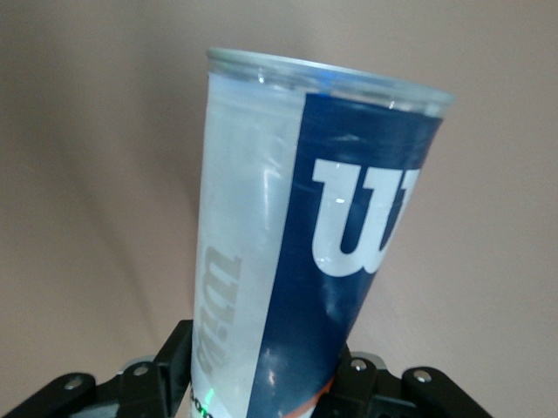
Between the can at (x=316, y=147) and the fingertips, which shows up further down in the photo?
In the photo, the fingertips appear further down.
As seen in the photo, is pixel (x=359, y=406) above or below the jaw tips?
In the photo, pixel (x=359, y=406) is below the jaw tips.
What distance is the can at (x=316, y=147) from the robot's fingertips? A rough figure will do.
The can at (x=316, y=147) lies roughly 11 cm from the fingertips.
